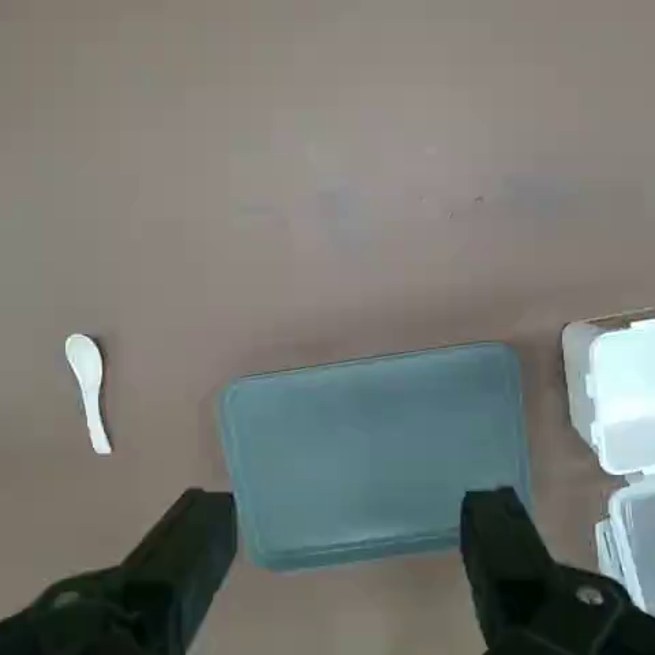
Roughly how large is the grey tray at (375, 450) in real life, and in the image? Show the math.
True size ≈ 35.7 cm
Opposite edges: (229, 479), (526, 436)
Size in the image = √((526 − 229)² + (479 − 436)²) = 300 px
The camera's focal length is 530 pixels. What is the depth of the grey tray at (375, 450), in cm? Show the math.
Depth = focal length × true size / size in the image = 530 × 35.7 / 300 = 63.1 cm
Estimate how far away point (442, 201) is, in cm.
57.8
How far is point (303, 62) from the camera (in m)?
0.549
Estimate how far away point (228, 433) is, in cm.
61.9
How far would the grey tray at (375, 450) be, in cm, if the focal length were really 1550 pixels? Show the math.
Depth = focal length × true size / size in the image = 1550 × 35.7 / 300 = 184.5 cm
